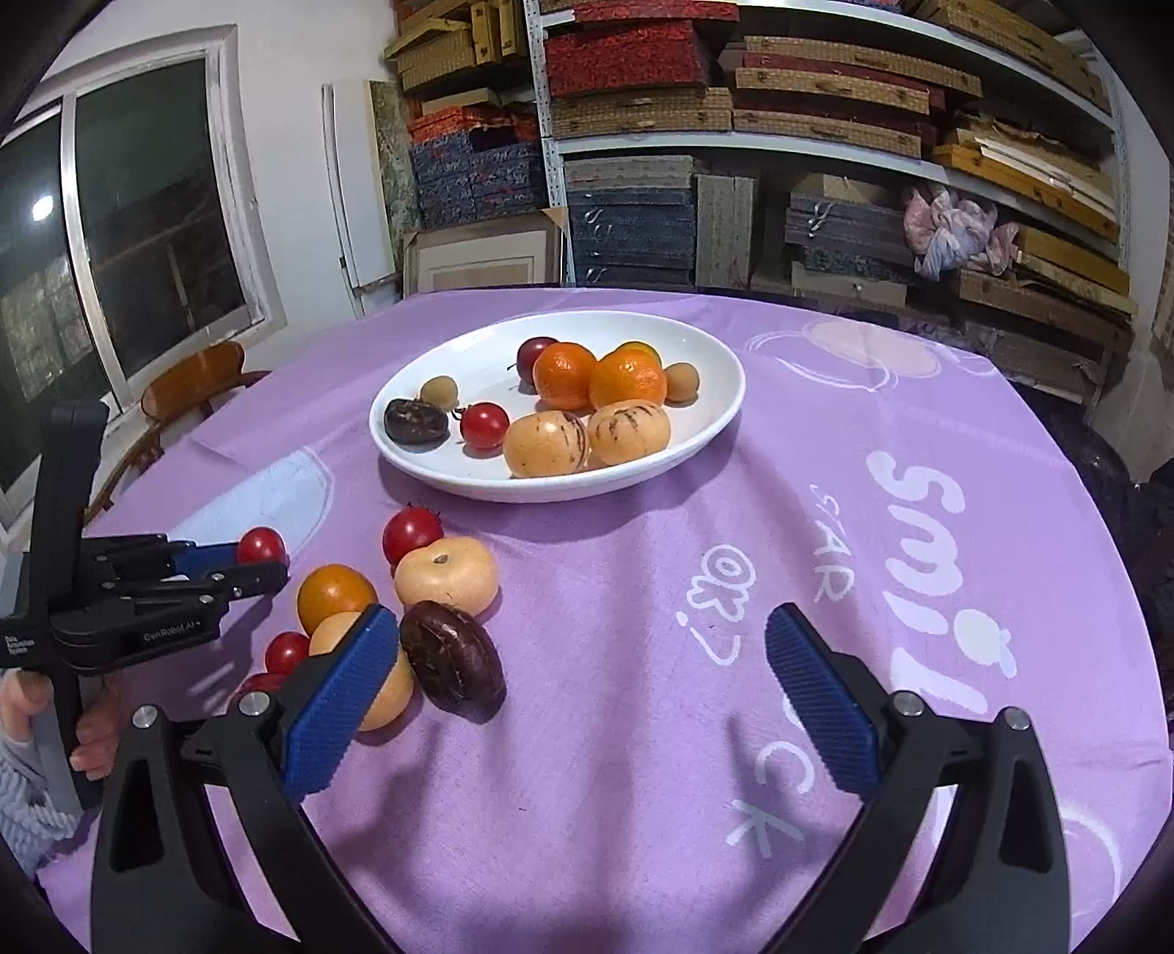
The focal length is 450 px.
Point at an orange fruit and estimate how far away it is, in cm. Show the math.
Location: (629, 372)
Edges: (589, 379), (664, 374)
Size in the image = sqrt((664 - 589)^2 + (379 - 374)^2) = 75 px
Actual size ≈ 4.5 cm
Depth = focal length * actual size / size in the image = 450 * 4.5 / 75 = 27.0 cm
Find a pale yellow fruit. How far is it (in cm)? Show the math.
Location: (625, 432)
Edges: (590, 441), (668, 419)
Size in the image = sqrt((668 - 590)^2 + (441 - 419)^2) = 81 px
Actual size ≈ 4.2 cm
Depth = focal length * actual size / size in the image = 450 * 4.2 / 81 = 23.3 cm
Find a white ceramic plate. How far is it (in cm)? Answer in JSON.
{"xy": [478, 359], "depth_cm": 37.7}
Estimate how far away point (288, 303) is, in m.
1.152
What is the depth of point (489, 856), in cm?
10.9
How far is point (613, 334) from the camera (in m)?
0.384
